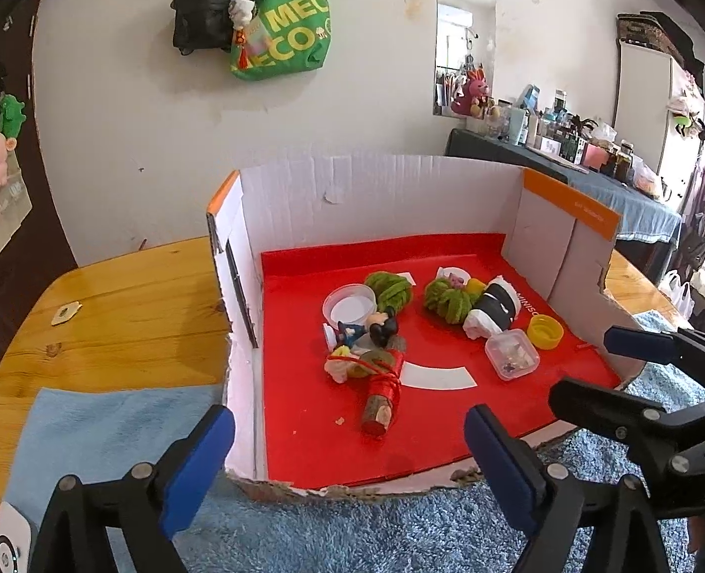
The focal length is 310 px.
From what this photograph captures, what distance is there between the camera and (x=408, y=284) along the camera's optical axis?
23.8 cm

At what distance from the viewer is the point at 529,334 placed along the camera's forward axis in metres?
0.210

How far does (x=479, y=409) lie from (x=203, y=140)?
127.3 centimetres

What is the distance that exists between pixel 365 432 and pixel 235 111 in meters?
1.208

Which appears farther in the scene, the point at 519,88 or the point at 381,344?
the point at 519,88

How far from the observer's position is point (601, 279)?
19.3 centimetres

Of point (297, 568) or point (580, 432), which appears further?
point (580, 432)

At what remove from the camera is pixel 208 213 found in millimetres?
131

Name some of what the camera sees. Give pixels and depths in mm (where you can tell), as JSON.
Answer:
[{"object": "cluttered counter", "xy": [562, 157]}, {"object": "open-fronted cardboard box", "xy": [378, 197], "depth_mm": 268}, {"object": "round clear lid", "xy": [350, 304]}, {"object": "red-wrapped wooden stick", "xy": [381, 401], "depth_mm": 155}, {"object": "round wooden table", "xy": [115, 316], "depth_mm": 255}]

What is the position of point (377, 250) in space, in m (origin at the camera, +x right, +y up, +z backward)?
(0.024, 0.035, -0.290)

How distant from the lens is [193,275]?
0.311m

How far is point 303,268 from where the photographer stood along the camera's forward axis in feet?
0.924

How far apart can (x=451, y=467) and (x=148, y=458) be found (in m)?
0.180

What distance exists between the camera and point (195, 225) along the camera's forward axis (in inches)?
46.69

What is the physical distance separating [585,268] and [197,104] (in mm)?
1261

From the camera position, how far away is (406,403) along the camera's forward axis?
171mm

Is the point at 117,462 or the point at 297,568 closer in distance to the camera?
the point at 297,568

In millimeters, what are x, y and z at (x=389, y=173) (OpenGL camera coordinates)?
(33, 101, -258)
